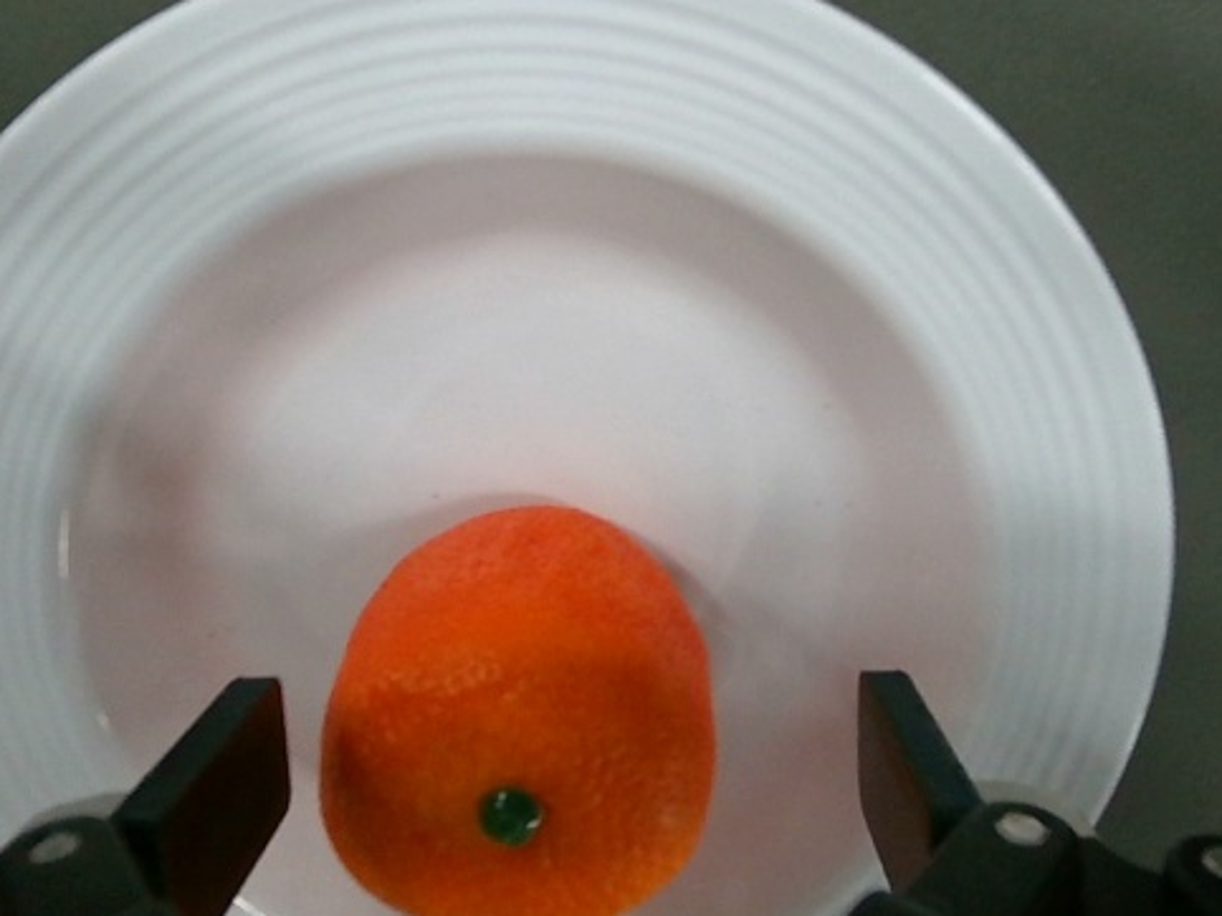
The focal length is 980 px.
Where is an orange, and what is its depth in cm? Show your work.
Location: (519, 724)
Opposite edges: (322, 726), (714, 726)
Apparent size = 714 - 322 = 392 px
True size ≈ 6.0 cm
Distance = focal length × true size / apparent size = 980 × 6.0 / 392 = 15.0 cm
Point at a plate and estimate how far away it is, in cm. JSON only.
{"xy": [504, 130], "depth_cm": 15.1}
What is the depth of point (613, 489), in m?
0.19
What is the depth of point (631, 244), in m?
0.17
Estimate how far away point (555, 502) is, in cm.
18.8
